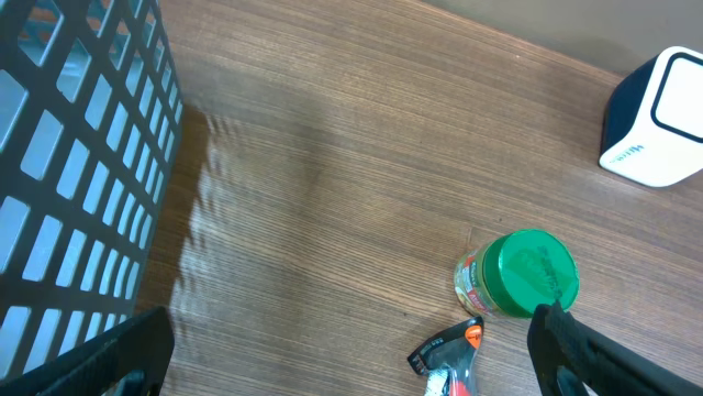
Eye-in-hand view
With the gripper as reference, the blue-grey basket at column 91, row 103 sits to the left.
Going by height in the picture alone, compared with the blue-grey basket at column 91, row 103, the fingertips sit lower.
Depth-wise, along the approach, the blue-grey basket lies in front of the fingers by 10.1 centimeters.
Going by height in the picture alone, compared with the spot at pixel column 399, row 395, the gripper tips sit higher.
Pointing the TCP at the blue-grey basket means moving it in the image up.
